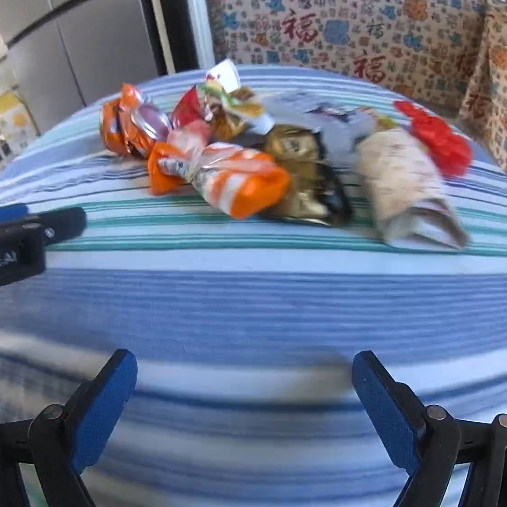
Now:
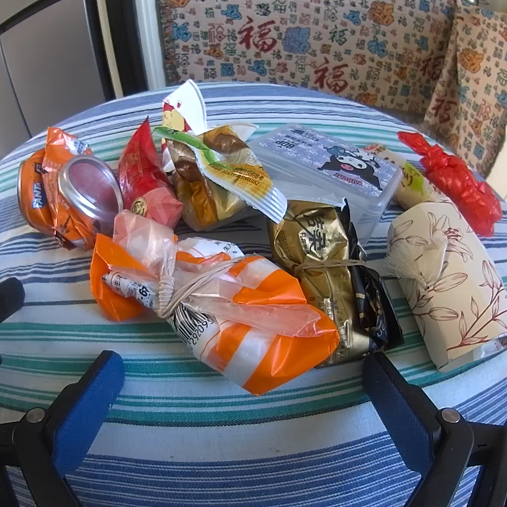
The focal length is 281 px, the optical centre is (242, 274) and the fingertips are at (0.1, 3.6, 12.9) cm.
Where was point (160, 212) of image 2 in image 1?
[197, 132]
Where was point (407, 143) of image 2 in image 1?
[400, 109]
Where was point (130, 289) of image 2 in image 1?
[173, 164]
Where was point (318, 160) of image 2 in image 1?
[307, 108]
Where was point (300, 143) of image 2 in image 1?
[298, 100]
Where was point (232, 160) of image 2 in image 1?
[245, 103]
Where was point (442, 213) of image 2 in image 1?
[394, 137]
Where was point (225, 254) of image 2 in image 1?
[233, 147]
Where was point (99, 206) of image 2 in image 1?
[157, 133]
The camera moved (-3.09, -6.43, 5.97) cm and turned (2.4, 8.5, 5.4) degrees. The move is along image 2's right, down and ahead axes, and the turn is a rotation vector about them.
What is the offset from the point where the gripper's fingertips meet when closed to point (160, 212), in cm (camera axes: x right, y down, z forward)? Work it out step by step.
Same point in image 1: (197, 132)
Lens distortion: too large to triangulate
Depth by eye: about 13.4 cm
Right of the camera: about -4.1 cm
Down from the camera: about -3.1 cm
Offset = (right, down, depth) - fingertips = (-4.1, -3.1, 13.4) - (0.1, 3.6, 12.9) = (-4.2, -6.7, 0.5) cm
Between the fingers? no
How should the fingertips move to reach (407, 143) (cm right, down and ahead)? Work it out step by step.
Same point in image 1: (400, 109)
Lens distortion: noticeable, but triangulation still works here
Without the rotation = (400, 109) rotated by (-2.4, -8.5, -5.4) degrees = (332, 123)
Disparity in x = 332 - 407 = -75 px
Pixels from centre = 332 - 242 = 90 px
Depth = (focal length * move right - pixels from centre * move ahead) / disparity = (281 * (-3.09) - 90 * 5.97) / (-75) = (-868.29 - 537.3) / (-75) = -1405.59 / (-75) = 18.7 cm
Right of the camera: about 13.9 cm
Down from the camera: about -11.0 cm
Offset = (right, down, depth) - fingertips = (13.9, -11.0, 18.7) - (0.1, 3.6, 12.9) = (13.8, -14.6, 5.8) cm
Between the fingers? no
